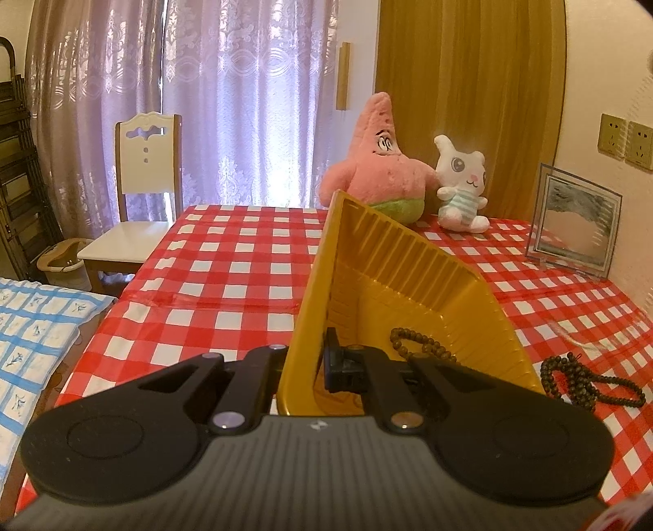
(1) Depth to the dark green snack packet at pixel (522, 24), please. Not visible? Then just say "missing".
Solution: missing
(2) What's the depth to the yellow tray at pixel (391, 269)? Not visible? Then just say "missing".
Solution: It's roughly 34 cm from the lens.
